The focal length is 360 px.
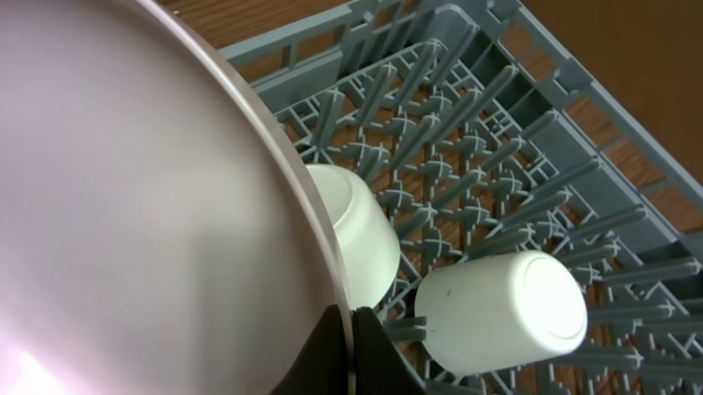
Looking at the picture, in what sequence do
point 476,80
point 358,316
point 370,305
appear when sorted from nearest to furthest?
1. point 358,316
2. point 370,305
3. point 476,80

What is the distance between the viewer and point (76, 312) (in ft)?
0.40

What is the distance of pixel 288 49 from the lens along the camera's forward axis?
0.878 ft

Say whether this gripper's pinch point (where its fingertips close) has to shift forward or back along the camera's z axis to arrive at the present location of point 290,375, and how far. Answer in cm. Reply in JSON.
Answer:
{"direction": "back", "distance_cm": 3.4}

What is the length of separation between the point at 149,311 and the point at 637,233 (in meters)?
0.43

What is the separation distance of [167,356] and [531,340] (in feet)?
0.57

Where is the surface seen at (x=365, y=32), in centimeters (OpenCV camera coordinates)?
(1.5, -14.5, 31.5)

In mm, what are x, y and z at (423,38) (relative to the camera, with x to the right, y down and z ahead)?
(84, -176, 397)

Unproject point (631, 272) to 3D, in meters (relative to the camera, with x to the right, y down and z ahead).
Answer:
(0.270, 0.073, 0.338)

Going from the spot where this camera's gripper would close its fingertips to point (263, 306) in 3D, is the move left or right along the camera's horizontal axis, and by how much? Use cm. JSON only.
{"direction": "left", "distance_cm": 2.6}

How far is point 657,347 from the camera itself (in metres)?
0.35

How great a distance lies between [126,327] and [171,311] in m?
0.02

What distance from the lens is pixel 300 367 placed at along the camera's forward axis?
0.207ft

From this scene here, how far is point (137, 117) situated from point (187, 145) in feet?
0.05

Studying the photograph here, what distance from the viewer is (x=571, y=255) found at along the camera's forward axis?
313 mm

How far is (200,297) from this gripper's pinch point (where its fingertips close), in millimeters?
52

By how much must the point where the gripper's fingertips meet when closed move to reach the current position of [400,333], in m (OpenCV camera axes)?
(0.038, 0.064, 0.163)

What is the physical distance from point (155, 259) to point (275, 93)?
0.21 metres

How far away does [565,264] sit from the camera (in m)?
0.32

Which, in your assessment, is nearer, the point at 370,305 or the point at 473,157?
the point at 370,305

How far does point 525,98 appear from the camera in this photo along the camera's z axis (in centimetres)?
37.6

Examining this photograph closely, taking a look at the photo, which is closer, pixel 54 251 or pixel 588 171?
pixel 54 251

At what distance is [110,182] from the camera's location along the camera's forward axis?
0.355 feet

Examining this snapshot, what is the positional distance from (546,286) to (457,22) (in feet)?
0.96

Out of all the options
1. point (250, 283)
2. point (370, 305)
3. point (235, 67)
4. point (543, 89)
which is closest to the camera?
point (250, 283)

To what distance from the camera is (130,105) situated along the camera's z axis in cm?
9.8

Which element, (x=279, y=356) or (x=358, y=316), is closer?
(x=358, y=316)
